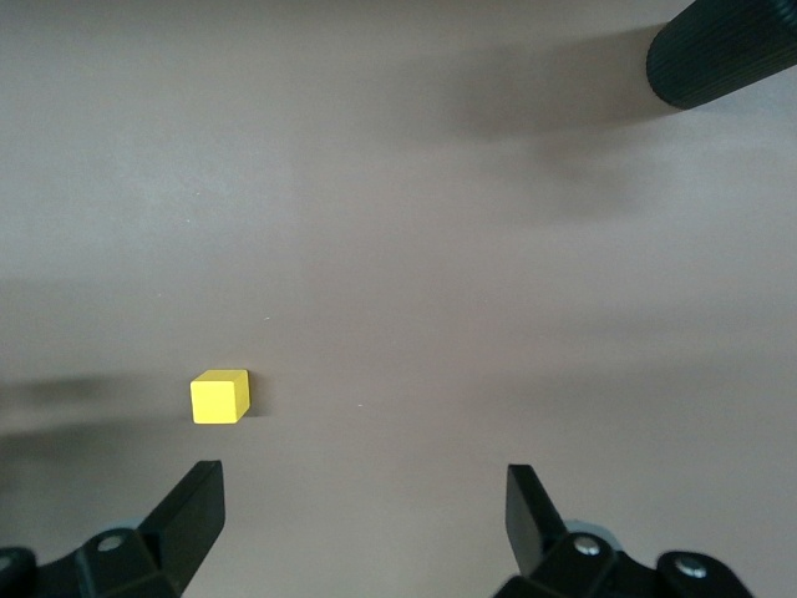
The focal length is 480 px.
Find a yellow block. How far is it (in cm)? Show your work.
Pixel: (221, 396)
Endpoints: (191, 396), (250, 396)
Size in pixels = 250 - 191 = 59 px
True size ≈ 6.8 cm
Depth = focal length * true size / size in pixels = 480 * 6.8 / 59 = 55.3 cm
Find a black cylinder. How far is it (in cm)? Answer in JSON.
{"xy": [729, 51], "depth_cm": 39.0}
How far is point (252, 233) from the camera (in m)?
0.557
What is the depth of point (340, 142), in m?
0.541
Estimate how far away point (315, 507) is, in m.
0.604
